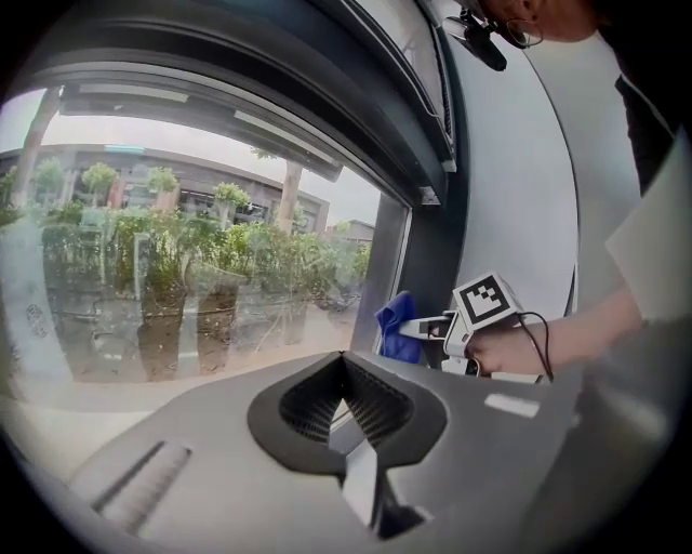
depth check: the cloth at (x=397, y=327) beyond the spot at pixel (x=328, y=126)?
1: No
2: Yes
2
Which object has the greater depth, the spot at pixel (x=458, y=292) or the spot at pixel (x=377, y=127)?
1: the spot at pixel (x=377, y=127)
2: the spot at pixel (x=458, y=292)
2
Camera distance of the spot at pixel (x=422, y=251)?
1: 0.17 metres
2: 0.34 metres
2
What's the depth of the spot at pixel (x=261, y=372) in this frame?
1: 0.15 metres
2: 0.03 metres
3: 0.02 metres
4: 0.07 metres
4
Tell me how far into the scene the spot at pixel (x=421, y=135) sits, measured from the camera.
1: 0.17 metres
2: 0.09 metres
1
the depth at the spot at pixel (x=382, y=317)?
1: 0.83 metres
2: 0.30 metres
3: 0.50 metres
4: 0.18 metres
2
Distance of the spot at pixel (x=261, y=372) relative to the spot at pixel (x=377, y=127)?
1: 0.41 metres
2: 0.23 metres
2
Measure the straight-line distance from the spot at pixel (x=421, y=135) to the cloth at (x=397, y=327).
1: 0.31 metres
2: 0.19 metres
3: 0.12 metres
1
